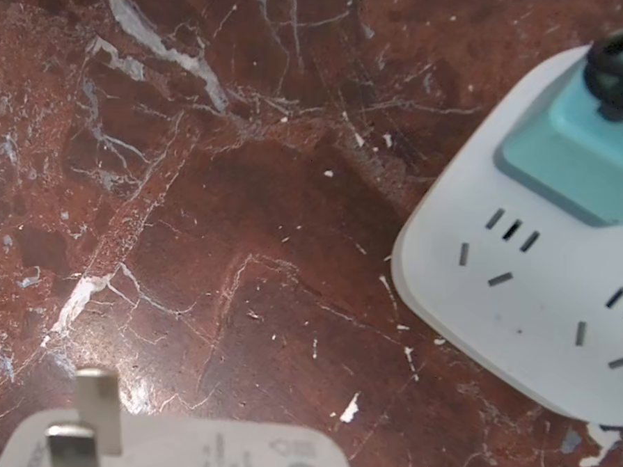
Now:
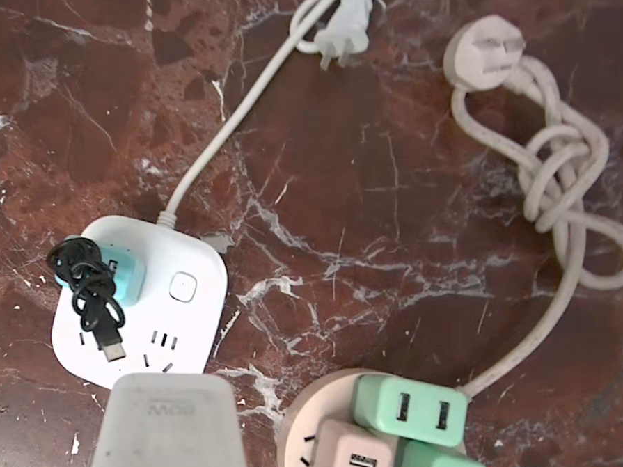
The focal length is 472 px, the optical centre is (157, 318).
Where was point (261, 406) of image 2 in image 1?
out of view
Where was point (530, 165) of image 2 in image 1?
out of view
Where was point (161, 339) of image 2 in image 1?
out of view
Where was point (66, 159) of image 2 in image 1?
out of view
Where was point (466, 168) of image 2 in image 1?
out of view
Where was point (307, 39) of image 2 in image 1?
out of view
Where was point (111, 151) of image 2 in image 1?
out of view
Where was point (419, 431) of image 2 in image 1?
out of view
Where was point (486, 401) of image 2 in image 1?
out of view
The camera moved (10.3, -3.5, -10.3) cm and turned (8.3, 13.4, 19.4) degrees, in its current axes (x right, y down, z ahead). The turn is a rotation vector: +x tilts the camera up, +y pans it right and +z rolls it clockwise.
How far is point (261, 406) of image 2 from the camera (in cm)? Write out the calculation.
In image 1: out of view, so can't triangulate
Estimated depth ≈ 30.6 cm
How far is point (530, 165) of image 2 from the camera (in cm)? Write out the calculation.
In image 1: out of view, so can't triangulate
Estimated depth ≈ 26.7 cm
